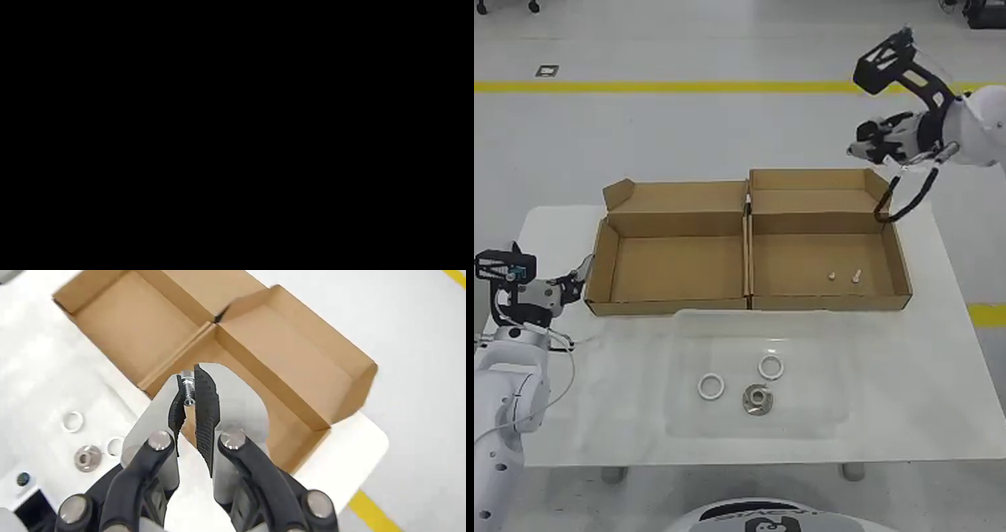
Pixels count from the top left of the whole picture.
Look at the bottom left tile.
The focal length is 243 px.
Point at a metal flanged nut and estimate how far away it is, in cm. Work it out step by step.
Position in the image: (87, 456)
Endpoints: (88, 445), (88, 472)
Size in the image = 472 - 445 = 27 px
True size ≈ 5.4 cm
Distance from the camera = focal length * true size / size in the image = 243 * 5.4 / 27 = 48.6 cm
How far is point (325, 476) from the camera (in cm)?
48.9
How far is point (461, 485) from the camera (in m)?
1.104
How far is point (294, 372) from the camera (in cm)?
50.4
